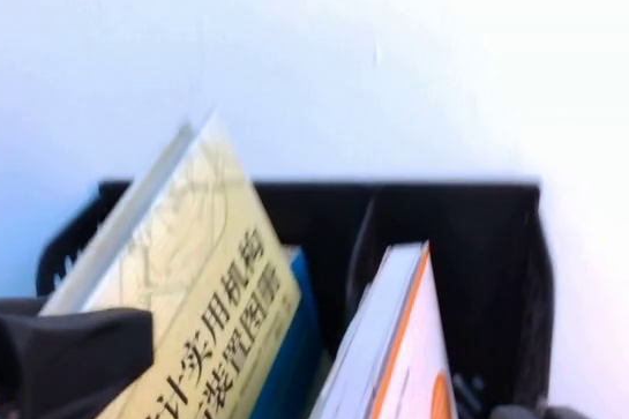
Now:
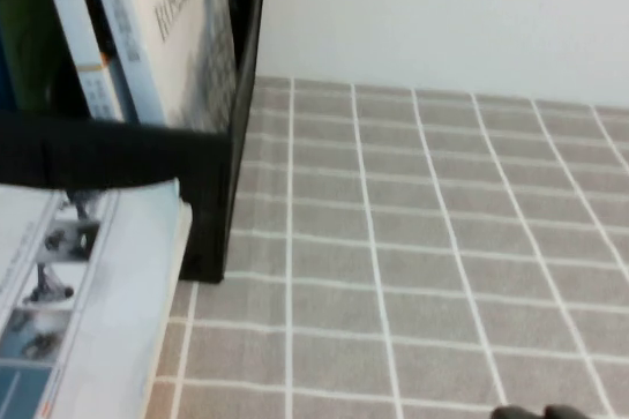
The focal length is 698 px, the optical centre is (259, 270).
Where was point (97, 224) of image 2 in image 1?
out of view
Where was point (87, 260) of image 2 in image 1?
out of view
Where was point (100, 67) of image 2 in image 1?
out of view
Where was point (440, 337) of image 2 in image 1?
out of view
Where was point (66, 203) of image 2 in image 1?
out of view
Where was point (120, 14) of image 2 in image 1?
out of view
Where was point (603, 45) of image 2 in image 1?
out of view
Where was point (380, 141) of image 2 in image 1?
out of view
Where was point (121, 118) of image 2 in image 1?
out of view
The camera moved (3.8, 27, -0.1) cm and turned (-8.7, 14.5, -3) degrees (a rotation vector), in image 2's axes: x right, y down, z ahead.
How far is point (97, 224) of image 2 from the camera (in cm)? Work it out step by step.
Match in image 1: out of view, so can't triangulate
Depth by eye ≈ 29.1 cm
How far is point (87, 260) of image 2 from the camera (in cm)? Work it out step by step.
Match in image 1: out of view, so can't triangulate
Depth by eye ≈ 27.4 cm
